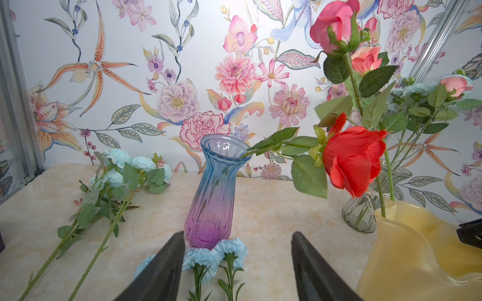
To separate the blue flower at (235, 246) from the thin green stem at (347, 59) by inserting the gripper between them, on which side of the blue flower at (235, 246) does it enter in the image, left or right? right
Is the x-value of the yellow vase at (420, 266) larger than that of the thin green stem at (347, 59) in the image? yes
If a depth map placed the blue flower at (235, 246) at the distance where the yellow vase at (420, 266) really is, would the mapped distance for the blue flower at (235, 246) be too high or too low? too low
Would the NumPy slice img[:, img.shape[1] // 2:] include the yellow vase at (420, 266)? yes
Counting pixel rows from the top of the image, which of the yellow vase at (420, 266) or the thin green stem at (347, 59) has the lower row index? the thin green stem
